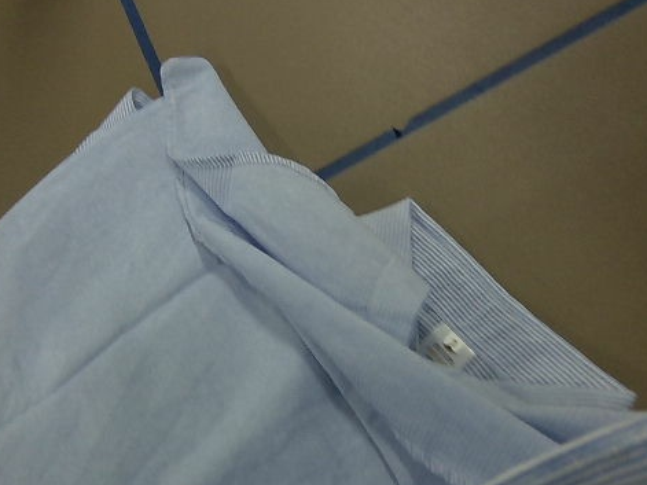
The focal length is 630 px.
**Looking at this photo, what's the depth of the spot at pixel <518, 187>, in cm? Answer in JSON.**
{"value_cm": 37.7}

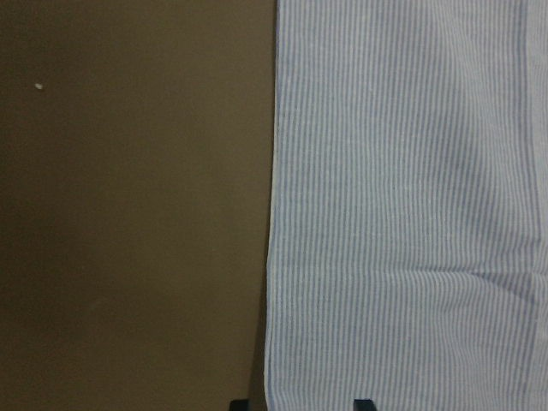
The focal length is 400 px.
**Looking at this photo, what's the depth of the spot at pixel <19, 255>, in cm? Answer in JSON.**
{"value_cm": 16.4}

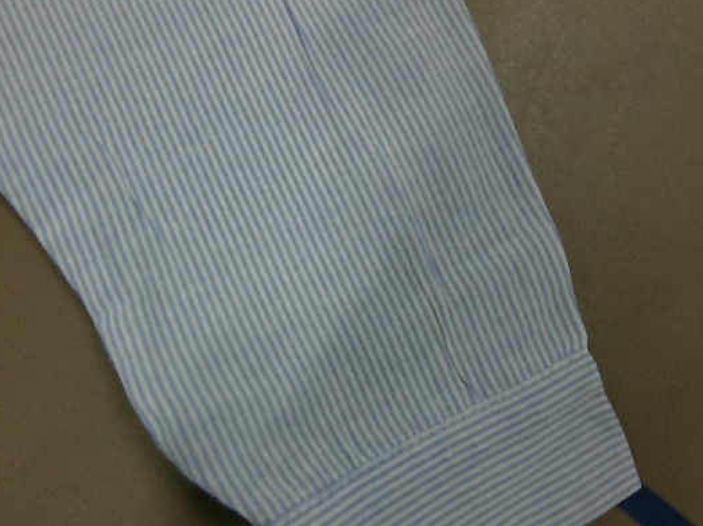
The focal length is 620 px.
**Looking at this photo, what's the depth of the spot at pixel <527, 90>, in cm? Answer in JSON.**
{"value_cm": 19.5}

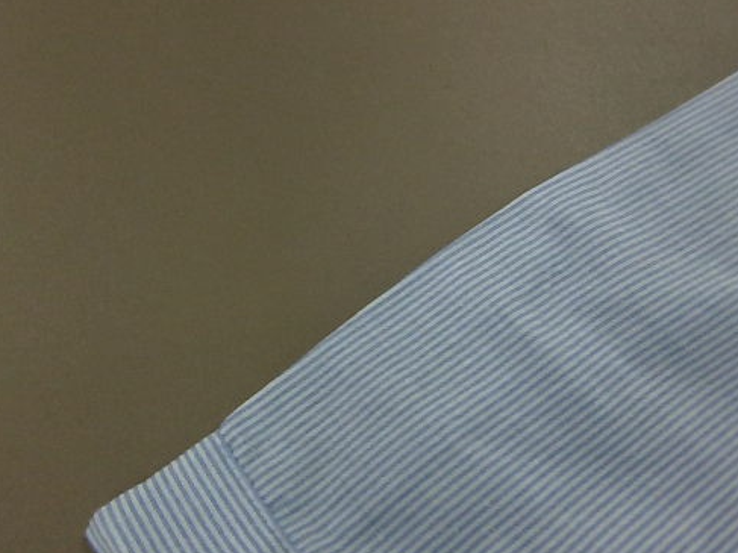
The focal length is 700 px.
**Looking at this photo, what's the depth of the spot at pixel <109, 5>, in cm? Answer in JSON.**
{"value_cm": 25.7}

